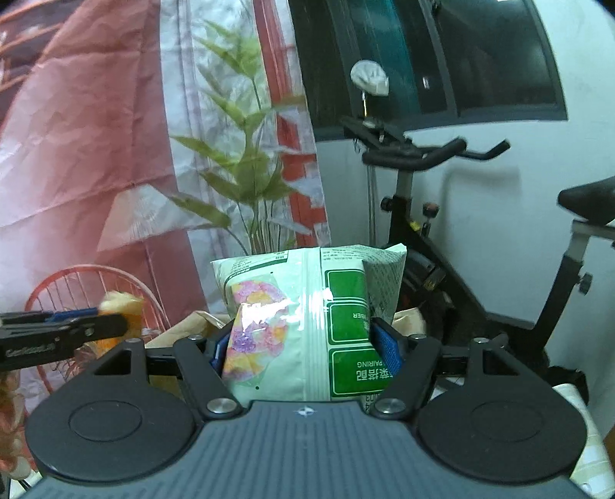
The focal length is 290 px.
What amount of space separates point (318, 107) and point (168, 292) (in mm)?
1124

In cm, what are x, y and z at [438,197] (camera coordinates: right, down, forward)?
(52.7, -23.4, 104.3)

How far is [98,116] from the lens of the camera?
451 millimetres

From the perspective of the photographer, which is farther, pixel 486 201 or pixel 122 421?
pixel 486 201

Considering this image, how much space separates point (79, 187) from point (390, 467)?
26.84 inches

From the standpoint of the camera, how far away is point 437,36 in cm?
85.1

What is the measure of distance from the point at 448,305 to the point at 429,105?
0.876 m

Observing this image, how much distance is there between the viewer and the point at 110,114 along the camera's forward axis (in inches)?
18.34

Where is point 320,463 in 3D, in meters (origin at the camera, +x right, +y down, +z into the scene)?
(0.003, 0.036, 0.041)

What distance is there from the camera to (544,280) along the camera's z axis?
2.380 feet

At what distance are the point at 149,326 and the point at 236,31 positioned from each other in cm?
79.2

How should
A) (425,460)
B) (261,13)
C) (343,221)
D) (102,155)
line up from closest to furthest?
(425,460)
(102,155)
(261,13)
(343,221)

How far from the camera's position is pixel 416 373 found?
7.0cm

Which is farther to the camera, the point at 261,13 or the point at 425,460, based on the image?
the point at 261,13

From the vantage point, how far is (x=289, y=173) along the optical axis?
2.388ft

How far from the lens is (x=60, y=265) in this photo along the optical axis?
0.460m

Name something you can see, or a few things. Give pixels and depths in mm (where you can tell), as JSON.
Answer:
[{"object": "orange packet", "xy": [119, 307]}, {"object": "box", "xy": [192, 326], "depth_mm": 364}]

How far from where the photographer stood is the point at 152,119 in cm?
52.4
